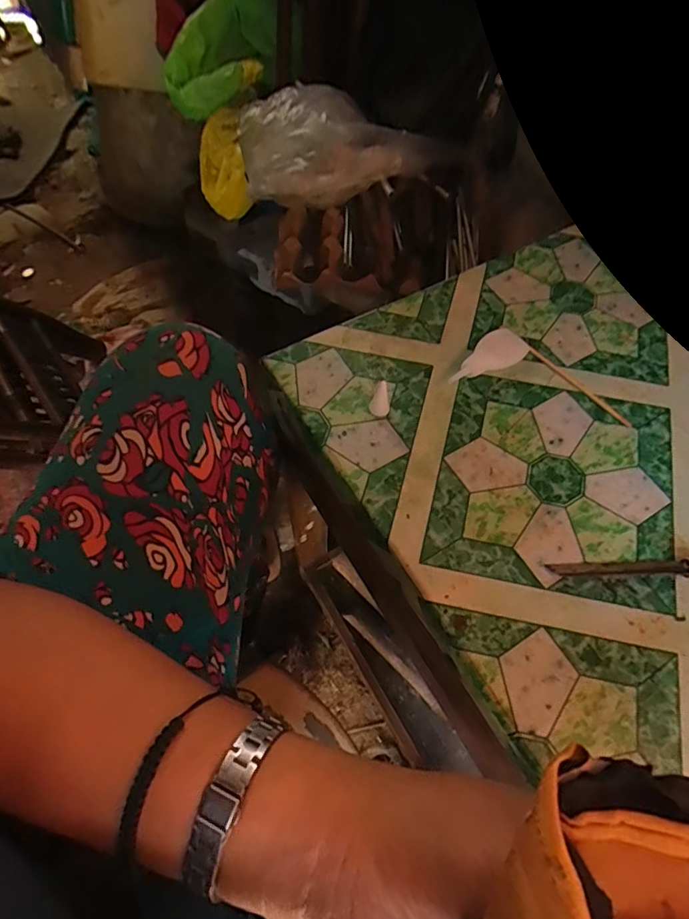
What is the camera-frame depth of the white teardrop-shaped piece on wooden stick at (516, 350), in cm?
38.6
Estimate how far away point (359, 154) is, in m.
0.551
